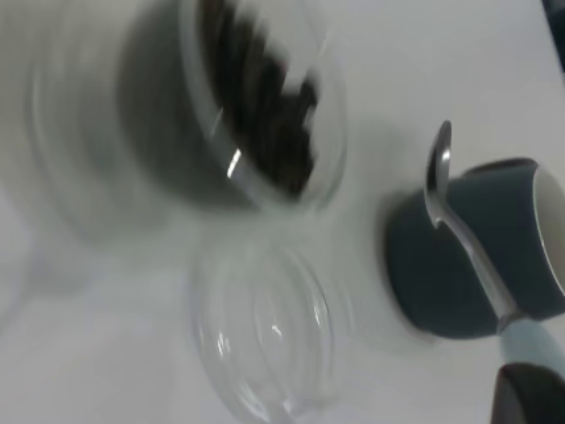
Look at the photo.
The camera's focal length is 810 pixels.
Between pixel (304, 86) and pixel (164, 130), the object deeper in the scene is pixel (304, 86).
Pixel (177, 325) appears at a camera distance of 31.5 cm.
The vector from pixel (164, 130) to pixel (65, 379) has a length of 9.0 cm.
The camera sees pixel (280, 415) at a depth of 35.2 cm.
